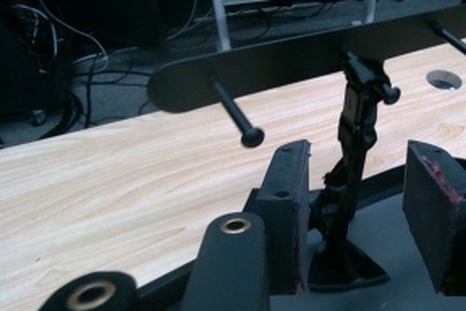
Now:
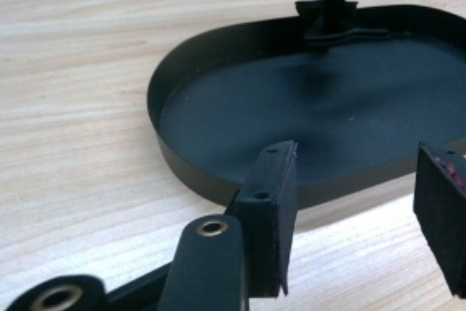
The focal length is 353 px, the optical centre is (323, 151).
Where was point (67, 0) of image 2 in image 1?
[112, 187]
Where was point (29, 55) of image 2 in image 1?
[84, 263]
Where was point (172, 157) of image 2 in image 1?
out of view
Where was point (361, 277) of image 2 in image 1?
out of view
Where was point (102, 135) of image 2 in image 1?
out of view
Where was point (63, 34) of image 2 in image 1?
[111, 231]
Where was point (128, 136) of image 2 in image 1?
out of view
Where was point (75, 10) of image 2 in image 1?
[120, 198]
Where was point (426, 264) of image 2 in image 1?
out of view
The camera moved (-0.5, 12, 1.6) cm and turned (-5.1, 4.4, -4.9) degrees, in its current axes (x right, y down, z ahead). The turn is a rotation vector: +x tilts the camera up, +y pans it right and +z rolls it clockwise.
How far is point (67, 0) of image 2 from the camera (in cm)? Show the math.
Match in image 1: (112, 187)
Lens distortion: small
Corrected for the turn = (112, 187) rotated by (5.1, -4.4, 4.9) degrees = (73, 136)
Shift in y = 136 − 0 = 136 px
Pixels from centre = 136 − 151 = -15 px
Depth = (focal length × move down − pixels from centre × move ahead) / shift = (353 × 12 − (-15) × 1.6) / 136 = (4236 − (-24)) / 136 = 4260 / 136 = 31.3 cm
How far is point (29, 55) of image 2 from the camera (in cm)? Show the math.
Match in image 1: (84, 263)
Lens distortion: small
Corrected for the turn = (84, 263) rotated by (5.1, -4.4, 4.9) degrees = (40, 212)
Shift in y = 212 − 55 = 157 px
Pixels from centre = 212 − 151 = 61 px
Depth = (focal length × move down − pixels from centre × move ahead) / shift = (353 × 12 − 61 × 1.6) / 157 = (4236 − 97.6) / 157 = 4138.4 / 157 = 26.4 cm
